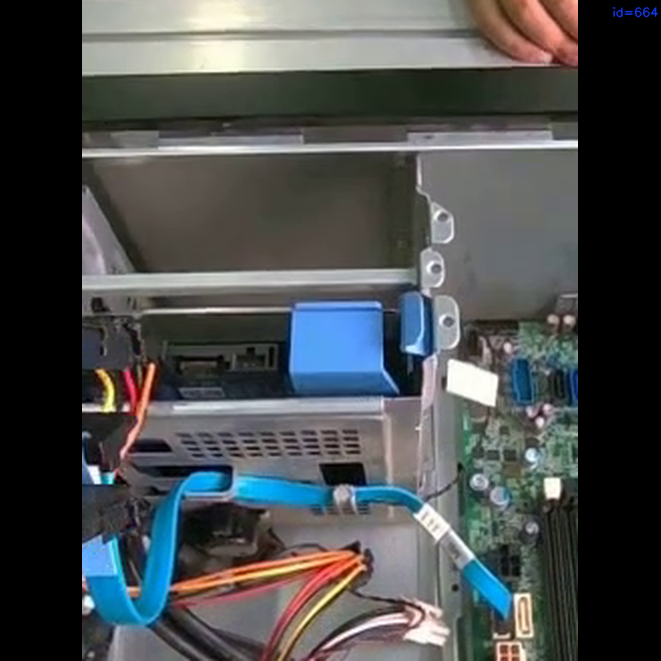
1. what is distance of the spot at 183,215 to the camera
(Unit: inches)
Approx. 12.4in.
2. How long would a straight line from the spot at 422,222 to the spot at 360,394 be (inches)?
Approx. 2.4in.
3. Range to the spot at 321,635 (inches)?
Approx. 13.0in.
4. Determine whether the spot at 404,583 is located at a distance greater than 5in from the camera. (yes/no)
Yes.
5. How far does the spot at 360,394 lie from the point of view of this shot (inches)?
Approx. 9.2in.
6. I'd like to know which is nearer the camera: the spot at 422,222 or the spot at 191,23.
The spot at 422,222.
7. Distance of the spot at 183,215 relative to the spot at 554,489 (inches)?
Approx. 7.3in.
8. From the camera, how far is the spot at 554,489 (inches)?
Approx. 12.6in.
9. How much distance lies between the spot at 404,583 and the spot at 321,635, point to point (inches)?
Approx. 1.6in.
